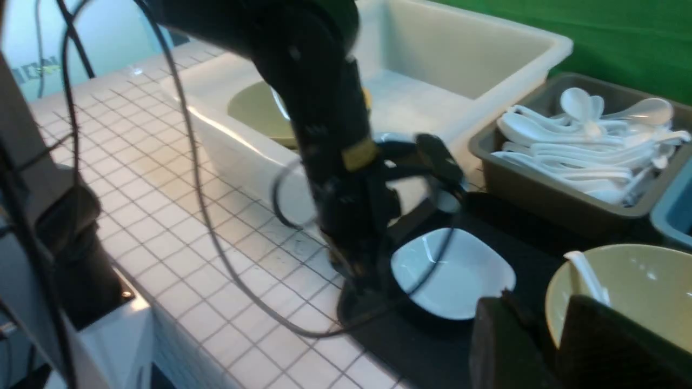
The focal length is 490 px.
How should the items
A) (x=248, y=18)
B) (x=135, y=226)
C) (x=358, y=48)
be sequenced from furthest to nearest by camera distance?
(x=358, y=48) > (x=135, y=226) > (x=248, y=18)

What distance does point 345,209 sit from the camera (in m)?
0.363

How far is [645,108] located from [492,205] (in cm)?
25.5

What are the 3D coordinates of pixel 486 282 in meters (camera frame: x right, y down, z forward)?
(0.147, 0.089, 0.552)

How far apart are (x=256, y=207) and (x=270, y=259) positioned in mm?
104

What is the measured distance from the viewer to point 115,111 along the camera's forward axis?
87.6cm

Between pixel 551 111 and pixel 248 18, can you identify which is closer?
pixel 248 18

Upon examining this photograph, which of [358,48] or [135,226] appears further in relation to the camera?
[358,48]

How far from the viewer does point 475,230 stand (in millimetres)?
627

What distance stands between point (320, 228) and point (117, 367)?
0.316 metres

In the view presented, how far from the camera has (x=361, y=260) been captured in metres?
0.388

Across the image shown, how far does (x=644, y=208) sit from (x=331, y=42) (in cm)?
40.9

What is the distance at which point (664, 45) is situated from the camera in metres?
0.679

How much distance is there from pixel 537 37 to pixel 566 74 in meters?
0.072

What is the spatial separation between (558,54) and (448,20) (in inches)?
8.12

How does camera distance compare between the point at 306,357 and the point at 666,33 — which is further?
the point at 666,33

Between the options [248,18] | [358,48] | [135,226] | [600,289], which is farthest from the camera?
[358,48]

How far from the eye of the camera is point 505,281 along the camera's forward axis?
54.3 cm

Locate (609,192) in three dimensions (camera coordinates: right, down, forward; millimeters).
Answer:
(296, -13, 574)

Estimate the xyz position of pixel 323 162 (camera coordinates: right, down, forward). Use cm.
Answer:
(-2.3, -2.9, 34.5)

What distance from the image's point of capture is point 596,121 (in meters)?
0.684

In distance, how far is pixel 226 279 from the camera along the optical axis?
0.581m

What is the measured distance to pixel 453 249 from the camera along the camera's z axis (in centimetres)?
58.9
